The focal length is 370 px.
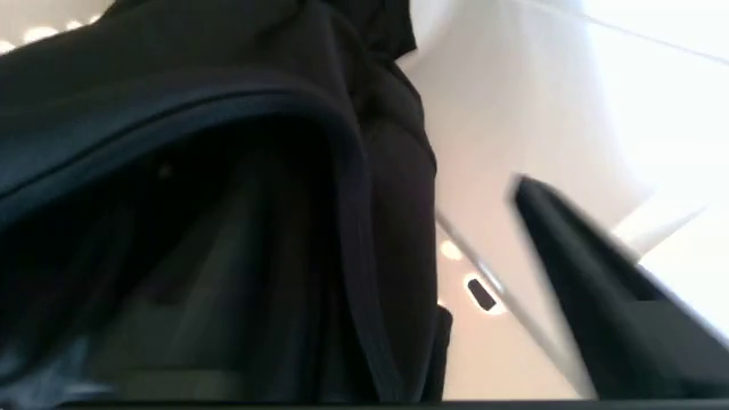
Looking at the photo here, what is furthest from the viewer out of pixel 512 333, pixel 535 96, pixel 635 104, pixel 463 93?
pixel 463 93

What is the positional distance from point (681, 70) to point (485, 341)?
6.73 inches

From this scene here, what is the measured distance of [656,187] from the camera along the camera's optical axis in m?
0.174

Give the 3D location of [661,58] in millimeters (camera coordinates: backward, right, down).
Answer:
(-195, 160, -78)

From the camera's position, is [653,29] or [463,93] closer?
[653,29]

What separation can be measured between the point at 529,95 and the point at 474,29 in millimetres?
103

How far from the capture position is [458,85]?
301mm

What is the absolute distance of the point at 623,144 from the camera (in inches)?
7.58

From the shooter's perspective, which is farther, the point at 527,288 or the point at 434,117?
the point at 434,117

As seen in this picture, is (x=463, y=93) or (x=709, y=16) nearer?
(x=709, y=16)

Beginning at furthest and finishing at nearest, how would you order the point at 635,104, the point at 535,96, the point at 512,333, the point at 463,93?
the point at 463,93 > the point at 535,96 > the point at 635,104 > the point at 512,333

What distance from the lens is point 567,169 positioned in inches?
8.13

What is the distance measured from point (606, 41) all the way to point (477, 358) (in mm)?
205

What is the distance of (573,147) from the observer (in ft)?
0.690

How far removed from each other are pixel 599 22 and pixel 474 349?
218 mm

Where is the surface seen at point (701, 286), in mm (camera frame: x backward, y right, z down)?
(-151, 141, 35)

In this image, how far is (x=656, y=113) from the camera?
187mm

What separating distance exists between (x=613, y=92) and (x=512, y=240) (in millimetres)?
105

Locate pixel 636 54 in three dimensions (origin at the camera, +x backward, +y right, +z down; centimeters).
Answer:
(-20.6, 15.5, -8.5)

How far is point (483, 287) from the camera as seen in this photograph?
0.583ft

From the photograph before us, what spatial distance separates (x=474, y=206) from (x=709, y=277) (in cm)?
10.8

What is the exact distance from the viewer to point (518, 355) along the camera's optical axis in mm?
153

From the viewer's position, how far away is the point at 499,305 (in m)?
0.171
